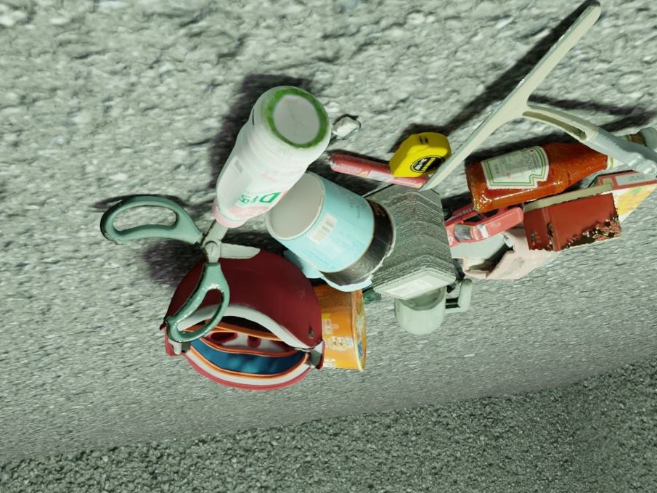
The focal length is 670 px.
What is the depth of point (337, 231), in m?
0.67
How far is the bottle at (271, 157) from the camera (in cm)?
61.8
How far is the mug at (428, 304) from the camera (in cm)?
104.9
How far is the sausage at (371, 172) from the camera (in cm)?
71.6
